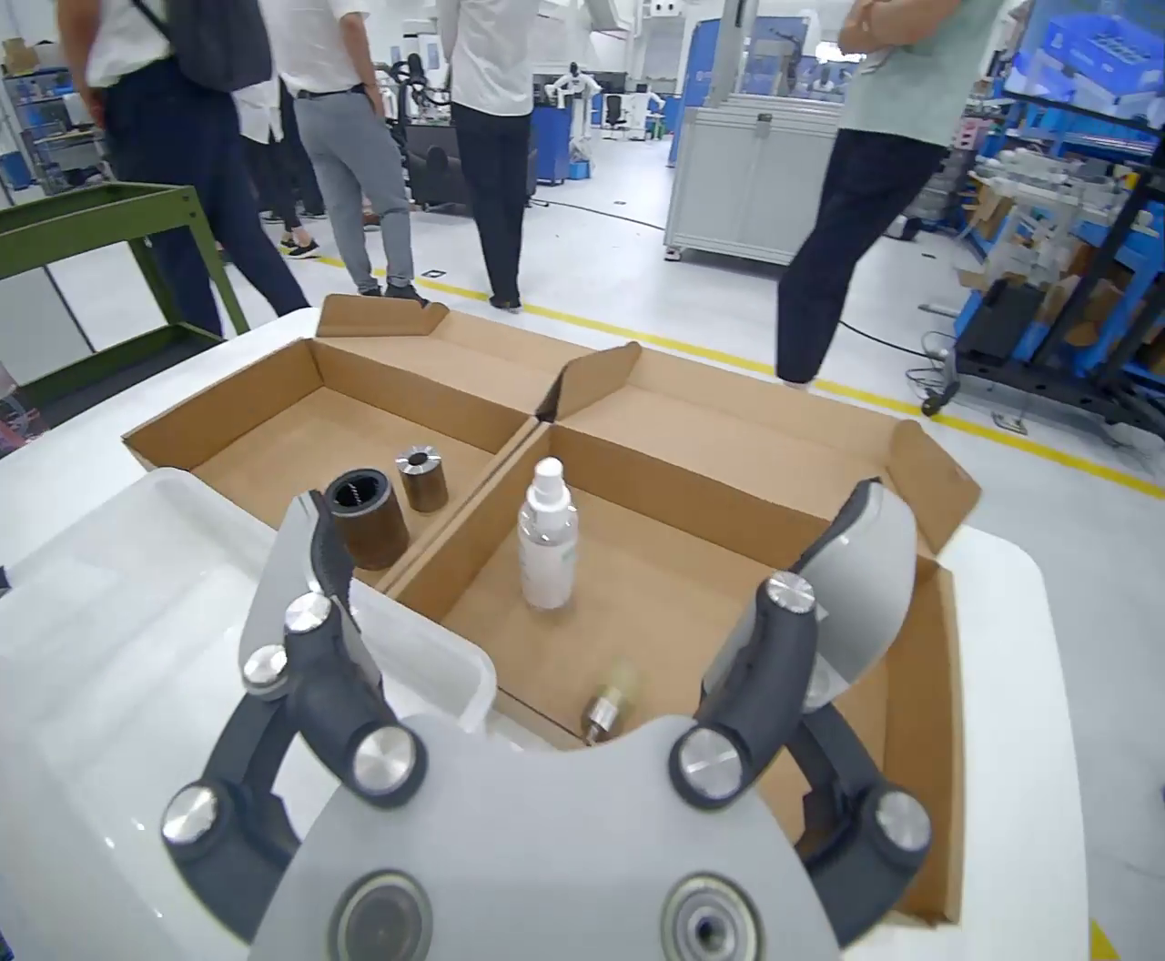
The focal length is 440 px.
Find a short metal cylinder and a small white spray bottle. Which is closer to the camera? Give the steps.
Short metal cylinder: at (422, 469), depth ~ 37.4 cm
Small white spray bottle: at (548, 519), depth ~ 26.5 cm
Compare the depths: 26.5 < 37.4
Closer: small white spray bottle
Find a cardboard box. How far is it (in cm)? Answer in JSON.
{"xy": [702, 475], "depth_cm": 35.2}
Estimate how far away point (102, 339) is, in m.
1.80
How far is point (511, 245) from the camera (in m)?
1.80
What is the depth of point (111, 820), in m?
0.23
